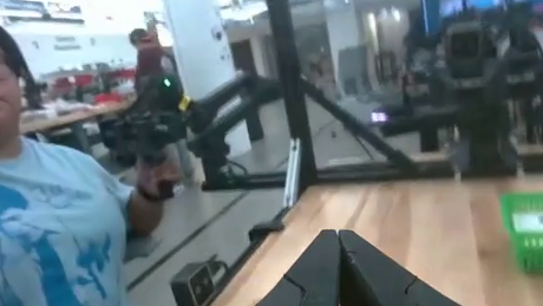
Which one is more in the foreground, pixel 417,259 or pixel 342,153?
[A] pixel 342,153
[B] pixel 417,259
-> [B] pixel 417,259
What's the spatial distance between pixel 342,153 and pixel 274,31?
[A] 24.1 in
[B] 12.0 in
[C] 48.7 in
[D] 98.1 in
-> [B] 12.0 in
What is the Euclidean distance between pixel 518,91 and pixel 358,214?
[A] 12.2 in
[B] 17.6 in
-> [A] 12.2 in
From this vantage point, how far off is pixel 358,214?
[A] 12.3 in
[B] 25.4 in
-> [B] 25.4 in
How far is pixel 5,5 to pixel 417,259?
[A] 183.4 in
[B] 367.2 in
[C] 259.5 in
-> [A] 183.4 in
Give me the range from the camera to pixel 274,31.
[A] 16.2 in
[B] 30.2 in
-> [B] 30.2 in
